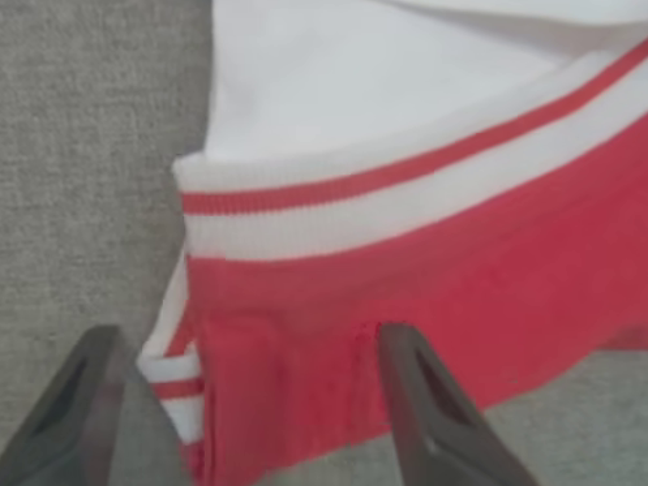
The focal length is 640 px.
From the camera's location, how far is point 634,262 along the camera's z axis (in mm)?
137

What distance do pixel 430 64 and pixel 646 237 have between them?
0.194 ft

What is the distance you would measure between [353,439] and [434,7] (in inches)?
3.27

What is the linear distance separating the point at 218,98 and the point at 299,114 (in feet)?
0.047

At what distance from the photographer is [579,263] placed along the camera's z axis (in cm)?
13.4

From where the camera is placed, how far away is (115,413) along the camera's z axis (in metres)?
0.094

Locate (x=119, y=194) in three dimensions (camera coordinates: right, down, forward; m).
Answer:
(-0.039, -0.009, 0.118)

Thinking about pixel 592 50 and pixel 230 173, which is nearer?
pixel 230 173

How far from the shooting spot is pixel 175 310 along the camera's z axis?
11.7cm

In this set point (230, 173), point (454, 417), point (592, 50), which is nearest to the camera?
point (454, 417)

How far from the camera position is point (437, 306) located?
12.5cm

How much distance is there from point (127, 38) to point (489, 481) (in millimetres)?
99

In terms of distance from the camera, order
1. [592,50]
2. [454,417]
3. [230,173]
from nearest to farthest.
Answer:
[454,417]
[230,173]
[592,50]

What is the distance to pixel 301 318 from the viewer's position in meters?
0.117

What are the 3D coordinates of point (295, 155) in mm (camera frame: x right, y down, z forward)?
(-5, -15, 113)

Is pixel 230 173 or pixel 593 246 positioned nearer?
pixel 230 173

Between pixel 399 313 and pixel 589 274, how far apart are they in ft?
0.136

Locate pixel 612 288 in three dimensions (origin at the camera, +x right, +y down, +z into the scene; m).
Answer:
(0.059, 0.010, 0.135)

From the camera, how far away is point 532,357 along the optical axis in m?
0.129

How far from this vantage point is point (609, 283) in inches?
5.33

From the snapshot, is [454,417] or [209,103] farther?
[209,103]

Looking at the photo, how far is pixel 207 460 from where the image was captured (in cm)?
11.5

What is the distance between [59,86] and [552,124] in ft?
0.307
